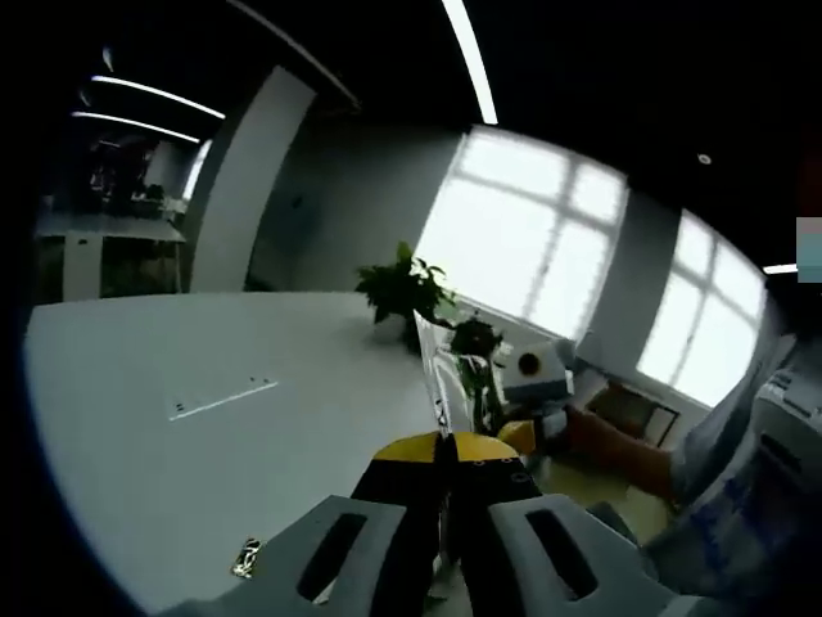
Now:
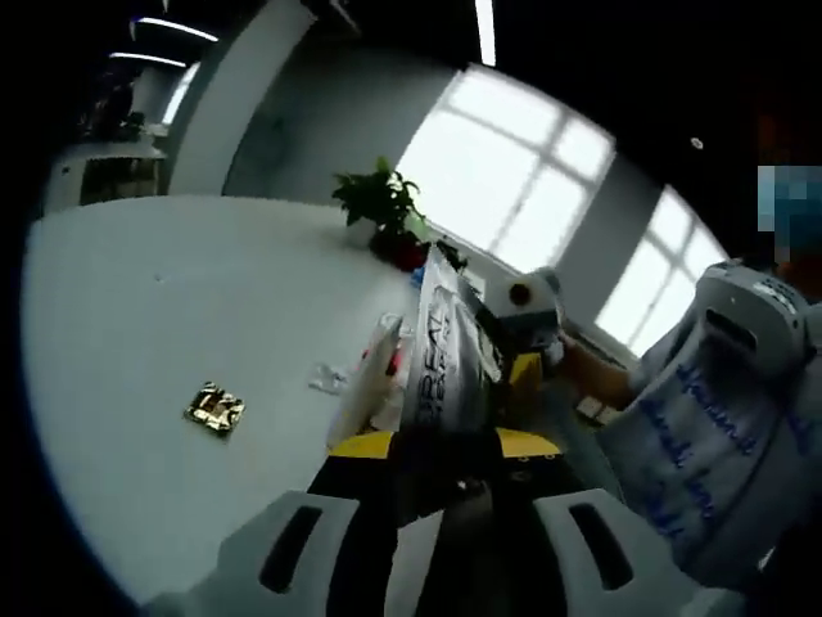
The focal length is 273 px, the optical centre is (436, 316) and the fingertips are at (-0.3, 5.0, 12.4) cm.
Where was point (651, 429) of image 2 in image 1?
[701, 544]
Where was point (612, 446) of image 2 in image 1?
[661, 557]
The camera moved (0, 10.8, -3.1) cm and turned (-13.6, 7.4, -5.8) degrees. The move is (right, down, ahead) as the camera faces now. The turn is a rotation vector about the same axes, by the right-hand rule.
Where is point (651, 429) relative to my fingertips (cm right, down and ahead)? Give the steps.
Match in image 1: (701, 544)
Lens distortion: too large to triangulate
Depth by eye ~ 20.5 cm
Right of the camera ~ 23.1 cm
Down from the camera ~ 12.2 cm
Offset = (right, down, depth) - fingertips = (23.1, 12.2, 20.5) - (-0.3, 5.0, 12.4) = (23.4, 7.2, 8.1) cm
Would the fingertips close on that exact spot? no
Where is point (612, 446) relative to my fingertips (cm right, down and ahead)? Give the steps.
Match in image 1: (661, 557)
Lens distortion: too large to triangulate
Depth by eye ~ 24.2 cm
Right of the camera ~ 20.4 cm
Down from the camera ~ 15.1 cm
Offset = (right, down, depth) - fingertips = (20.4, 15.1, 24.2) - (-0.3, 5.0, 12.4) = (20.7, 10.1, 11.8) cm
Would the fingertips close on that exact spot? no
